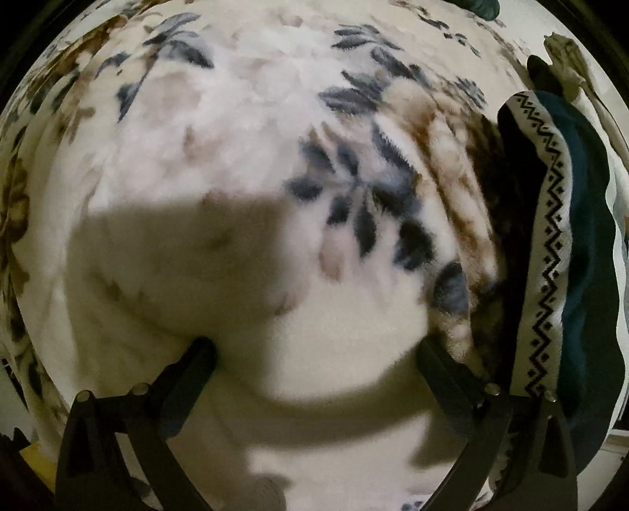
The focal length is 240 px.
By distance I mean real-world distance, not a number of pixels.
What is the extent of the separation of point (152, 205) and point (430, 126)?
0.133 m

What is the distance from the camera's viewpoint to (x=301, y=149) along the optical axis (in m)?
0.088

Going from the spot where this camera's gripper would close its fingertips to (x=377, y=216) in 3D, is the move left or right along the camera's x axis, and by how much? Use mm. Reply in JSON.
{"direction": "right", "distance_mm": 23}

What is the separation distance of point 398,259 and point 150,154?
0.114 m

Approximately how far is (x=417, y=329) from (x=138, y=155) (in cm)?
14.2

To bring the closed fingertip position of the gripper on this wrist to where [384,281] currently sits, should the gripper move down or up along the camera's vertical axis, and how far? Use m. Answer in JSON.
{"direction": "up", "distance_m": 0.029}

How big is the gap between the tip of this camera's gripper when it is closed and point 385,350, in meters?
0.052

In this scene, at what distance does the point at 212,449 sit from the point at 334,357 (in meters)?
0.070

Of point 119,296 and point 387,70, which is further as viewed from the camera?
point 387,70

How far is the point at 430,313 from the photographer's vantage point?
89mm

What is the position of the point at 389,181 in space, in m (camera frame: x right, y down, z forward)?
(0.028, -0.034, 0.088)

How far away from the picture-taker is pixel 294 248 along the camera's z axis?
0.083 m

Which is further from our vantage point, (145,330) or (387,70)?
(387,70)

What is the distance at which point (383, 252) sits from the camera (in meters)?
0.087

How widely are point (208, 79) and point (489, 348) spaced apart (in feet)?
0.636

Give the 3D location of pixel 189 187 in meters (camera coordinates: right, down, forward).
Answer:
(-0.049, -0.030, 0.080)

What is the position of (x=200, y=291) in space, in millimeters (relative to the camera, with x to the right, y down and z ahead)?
(-41, 9, 78)

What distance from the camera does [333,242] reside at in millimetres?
85

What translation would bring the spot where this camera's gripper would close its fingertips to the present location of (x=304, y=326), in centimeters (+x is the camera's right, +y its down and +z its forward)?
(-0.4, -1.4, -5.0)

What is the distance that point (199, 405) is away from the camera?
0.253 feet

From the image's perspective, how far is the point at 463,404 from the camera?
5.8 centimetres

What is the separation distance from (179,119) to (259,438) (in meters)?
0.142

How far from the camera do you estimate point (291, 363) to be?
0.079 metres

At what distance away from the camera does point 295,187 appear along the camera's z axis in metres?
0.086
